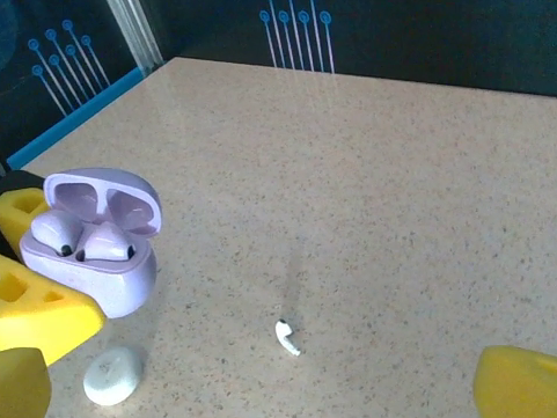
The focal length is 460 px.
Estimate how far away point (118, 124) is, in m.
0.754
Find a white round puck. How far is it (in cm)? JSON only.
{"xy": [112, 375], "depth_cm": 37.1}
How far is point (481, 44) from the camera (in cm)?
53.1
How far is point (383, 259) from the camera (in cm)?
41.1
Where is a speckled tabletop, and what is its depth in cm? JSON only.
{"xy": [402, 209], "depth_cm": 45.0}
